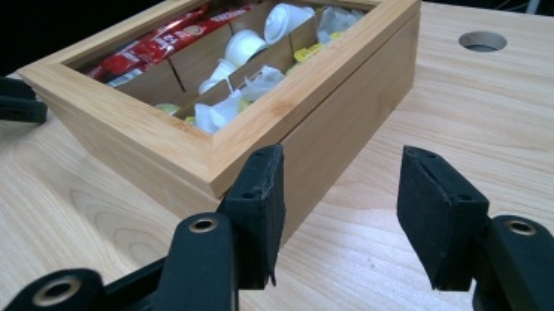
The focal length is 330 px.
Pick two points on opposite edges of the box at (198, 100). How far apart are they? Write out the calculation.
Physical size ≈ 27.0 cm
Opposite edges: (26, 82), (382, 120)
Size in the image = sqrt((382 - 26)^2 + (120 - 82)^2) = 358 px
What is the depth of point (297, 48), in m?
0.277
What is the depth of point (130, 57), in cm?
26.4
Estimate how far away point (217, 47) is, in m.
0.294
